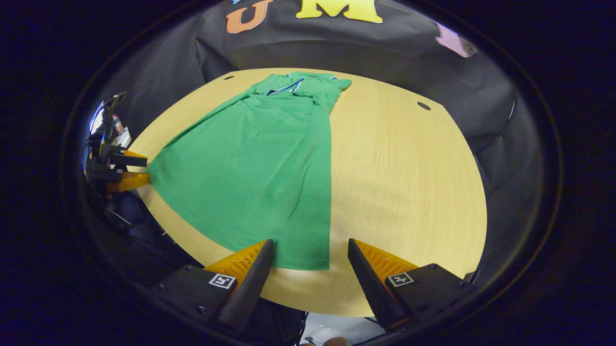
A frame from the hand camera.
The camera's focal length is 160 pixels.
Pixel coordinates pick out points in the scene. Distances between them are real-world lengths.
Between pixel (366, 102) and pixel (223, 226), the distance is 41.9 centimeters.
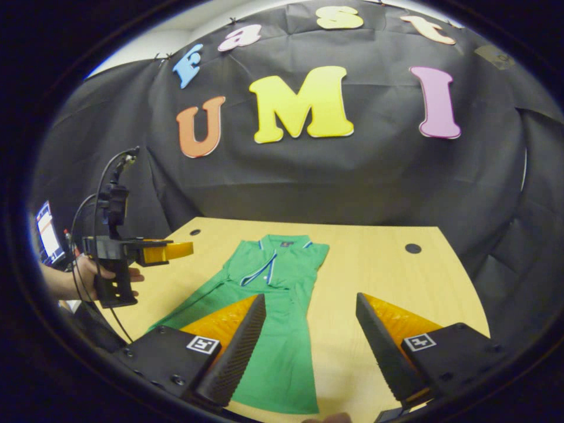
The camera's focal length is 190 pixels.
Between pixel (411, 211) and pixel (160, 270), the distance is 90.7 centimeters.
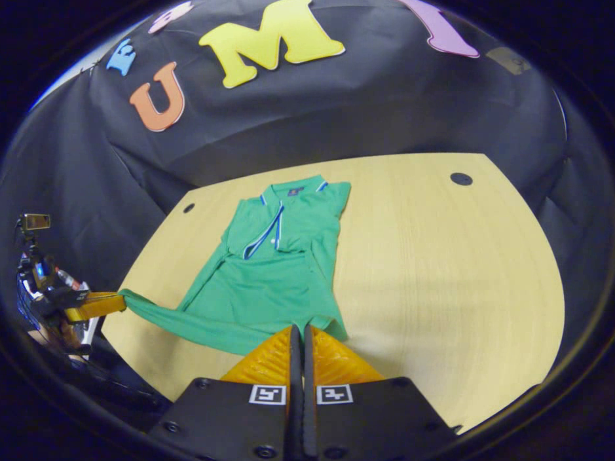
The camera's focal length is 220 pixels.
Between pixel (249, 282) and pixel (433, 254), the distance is 31.0 centimeters.
